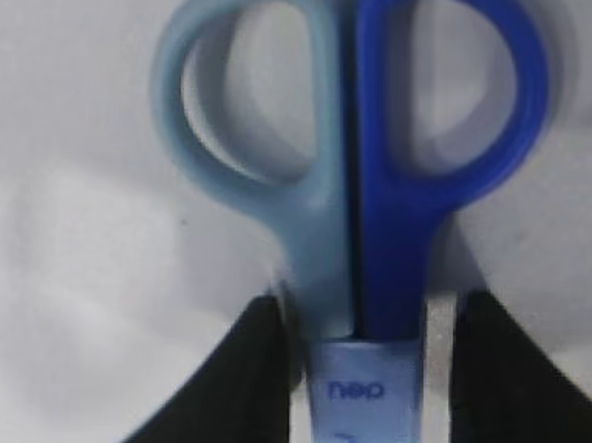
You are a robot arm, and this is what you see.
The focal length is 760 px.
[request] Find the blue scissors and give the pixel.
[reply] x=354, y=172
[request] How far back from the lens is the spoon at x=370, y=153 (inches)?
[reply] I can't find the spoon in this picture.
